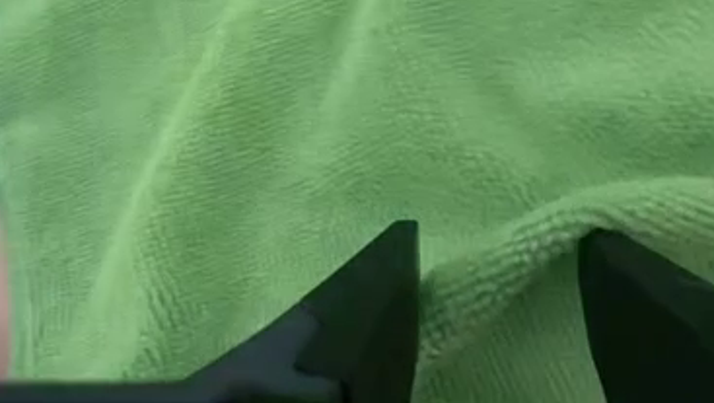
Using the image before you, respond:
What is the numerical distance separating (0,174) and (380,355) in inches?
6.36

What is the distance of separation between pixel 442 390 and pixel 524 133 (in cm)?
5.4

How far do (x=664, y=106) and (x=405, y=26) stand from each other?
0.188 ft

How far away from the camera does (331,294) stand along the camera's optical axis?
80 mm

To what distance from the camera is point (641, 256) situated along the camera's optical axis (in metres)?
0.085

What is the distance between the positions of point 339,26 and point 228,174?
44mm

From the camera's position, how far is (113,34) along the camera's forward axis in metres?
0.185

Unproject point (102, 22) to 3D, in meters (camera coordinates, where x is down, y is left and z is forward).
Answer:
(-0.051, 0.071, 0.186)

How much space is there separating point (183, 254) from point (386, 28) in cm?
7.2

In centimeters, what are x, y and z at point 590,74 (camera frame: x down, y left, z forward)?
(-2.5, -4.6, 11.7)

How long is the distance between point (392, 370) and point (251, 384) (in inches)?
1.04

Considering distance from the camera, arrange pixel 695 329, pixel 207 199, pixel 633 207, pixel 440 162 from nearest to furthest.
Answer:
pixel 695 329 → pixel 633 207 → pixel 440 162 → pixel 207 199

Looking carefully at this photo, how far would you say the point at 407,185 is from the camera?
135 millimetres

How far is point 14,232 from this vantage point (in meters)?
0.192

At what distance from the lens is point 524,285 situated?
0.118 m

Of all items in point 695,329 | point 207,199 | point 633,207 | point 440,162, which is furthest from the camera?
point 207,199

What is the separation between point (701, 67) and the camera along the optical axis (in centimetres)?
10.6

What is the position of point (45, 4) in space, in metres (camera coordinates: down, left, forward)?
(-0.057, 0.089, 0.192)

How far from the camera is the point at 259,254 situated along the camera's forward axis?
15.4 centimetres

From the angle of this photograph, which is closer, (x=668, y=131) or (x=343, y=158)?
(x=668, y=131)

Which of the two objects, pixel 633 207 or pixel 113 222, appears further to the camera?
pixel 113 222

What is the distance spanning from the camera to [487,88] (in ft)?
0.417

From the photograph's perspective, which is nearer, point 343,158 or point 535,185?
point 535,185
